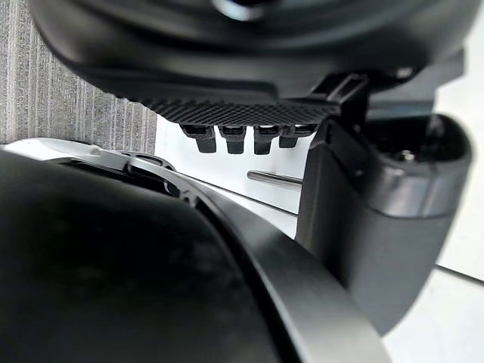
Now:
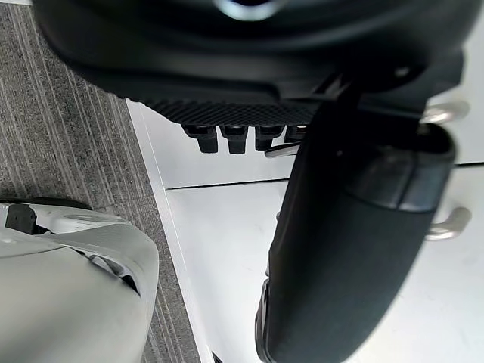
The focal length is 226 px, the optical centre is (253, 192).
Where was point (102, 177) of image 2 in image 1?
[111, 135]
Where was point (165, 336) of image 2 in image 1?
hidden
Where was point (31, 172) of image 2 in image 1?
[48, 108]
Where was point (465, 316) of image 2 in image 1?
out of view
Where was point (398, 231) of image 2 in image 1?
on the gripper
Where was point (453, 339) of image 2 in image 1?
out of view
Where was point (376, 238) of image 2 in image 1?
on the gripper
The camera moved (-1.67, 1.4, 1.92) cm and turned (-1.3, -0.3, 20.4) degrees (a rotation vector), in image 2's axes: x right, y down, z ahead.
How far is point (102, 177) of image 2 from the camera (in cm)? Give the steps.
Same point in image 1: (111, 135)
Lens distortion: small
Corrected for the turn = (111, 135) rotated by (1.3, 0.3, -20.4) degrees = (100, 183)
Parallax in y = 183 − 177 = 6 px, too small to triangulate
Depth ≈ 53.2 cm
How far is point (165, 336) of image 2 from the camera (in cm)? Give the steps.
Same point in image 1: hidden, so can't triangulate
Depth ≈ 63.2 cm
